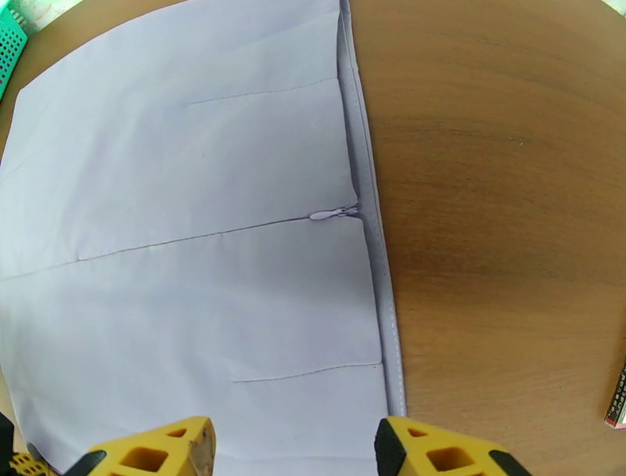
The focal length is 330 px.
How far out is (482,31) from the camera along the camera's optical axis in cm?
16.1

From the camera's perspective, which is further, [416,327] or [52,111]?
[52,111]

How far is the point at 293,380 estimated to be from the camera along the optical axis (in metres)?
0.177

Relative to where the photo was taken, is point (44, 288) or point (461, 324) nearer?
point (461, 324)

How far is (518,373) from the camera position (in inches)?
6.08

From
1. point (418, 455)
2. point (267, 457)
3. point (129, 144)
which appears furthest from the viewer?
point (129, 144)

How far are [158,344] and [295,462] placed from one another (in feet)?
0.376

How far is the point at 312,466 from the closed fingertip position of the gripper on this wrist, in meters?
0.113

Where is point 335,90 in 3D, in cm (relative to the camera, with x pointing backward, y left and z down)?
(-17.9, -2.0, -10.3)

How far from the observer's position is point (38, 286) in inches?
8.71

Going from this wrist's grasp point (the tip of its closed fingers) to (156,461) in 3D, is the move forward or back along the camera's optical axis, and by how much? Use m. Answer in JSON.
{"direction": "back", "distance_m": 0.025}

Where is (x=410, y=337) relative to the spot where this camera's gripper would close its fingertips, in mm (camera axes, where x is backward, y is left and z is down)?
(-78, -56, -8)

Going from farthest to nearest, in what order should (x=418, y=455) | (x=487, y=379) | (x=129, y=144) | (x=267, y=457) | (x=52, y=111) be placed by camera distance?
1. (x=52, y=111)
2. (x=129, y=144)
3. (x=267, y=457)
4. (x=487, y=379)
5. (x=418, y=455)

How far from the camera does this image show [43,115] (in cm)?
23.3

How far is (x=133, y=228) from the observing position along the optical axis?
20.0cm

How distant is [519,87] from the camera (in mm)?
157

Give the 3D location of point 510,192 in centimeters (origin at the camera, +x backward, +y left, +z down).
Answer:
(-15.9, -12.1, -4.0)

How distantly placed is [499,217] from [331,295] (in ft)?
0.350

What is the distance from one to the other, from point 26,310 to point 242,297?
238 mm

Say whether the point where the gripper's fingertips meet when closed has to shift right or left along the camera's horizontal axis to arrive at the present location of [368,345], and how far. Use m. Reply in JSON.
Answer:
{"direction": "right", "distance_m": 0.033}

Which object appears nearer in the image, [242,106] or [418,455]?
[418,455]

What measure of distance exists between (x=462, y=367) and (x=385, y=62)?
0.189 meters

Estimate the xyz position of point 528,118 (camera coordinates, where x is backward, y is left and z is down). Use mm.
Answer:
(-156, -146, -92)

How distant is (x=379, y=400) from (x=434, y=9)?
26.6 centimetres

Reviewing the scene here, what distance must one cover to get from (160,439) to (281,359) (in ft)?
0.370

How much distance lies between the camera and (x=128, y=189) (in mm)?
202

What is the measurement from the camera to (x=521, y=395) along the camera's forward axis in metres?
0.153
